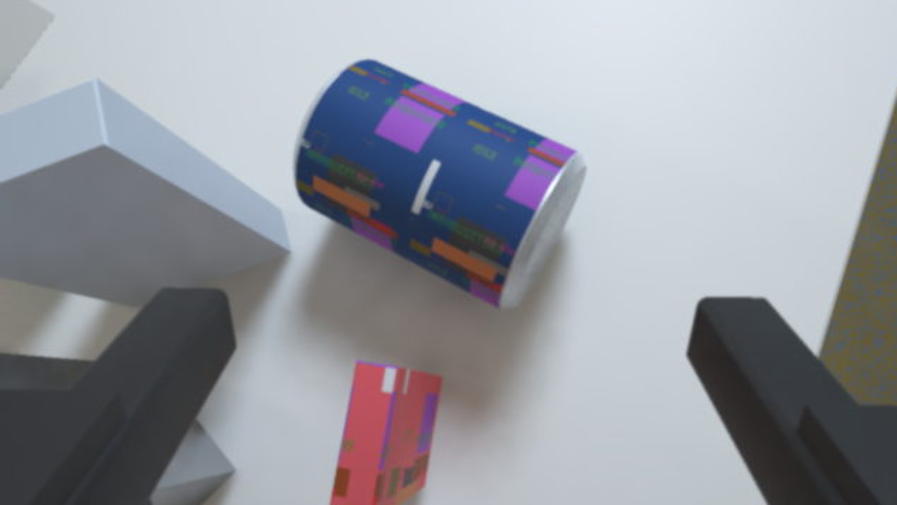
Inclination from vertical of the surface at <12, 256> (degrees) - 0 deg
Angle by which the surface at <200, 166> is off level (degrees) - 90 deg
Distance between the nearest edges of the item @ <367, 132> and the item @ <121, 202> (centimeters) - 2.3 cm
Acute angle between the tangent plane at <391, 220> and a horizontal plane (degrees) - 50 deg
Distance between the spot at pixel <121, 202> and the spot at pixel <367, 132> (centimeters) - 9.3 cm
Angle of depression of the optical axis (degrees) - 74 deg
